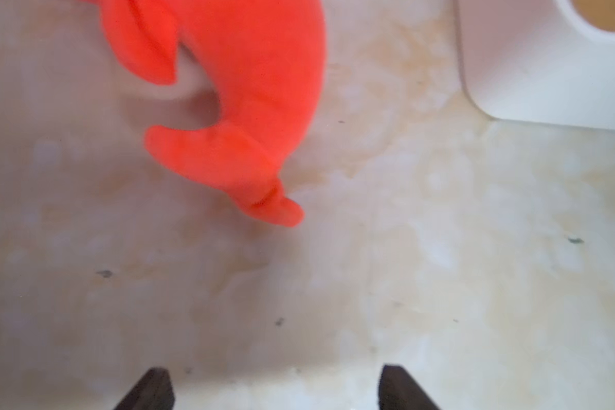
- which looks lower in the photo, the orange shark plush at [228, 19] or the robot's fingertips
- The robot's fingertips are lower in the photo.
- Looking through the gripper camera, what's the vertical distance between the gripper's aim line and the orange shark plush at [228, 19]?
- Estimate: 83 millimeters up.
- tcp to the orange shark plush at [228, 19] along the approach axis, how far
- Something like 78 millimeters.
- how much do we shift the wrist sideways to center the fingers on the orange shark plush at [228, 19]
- It's 17 millimeters left.
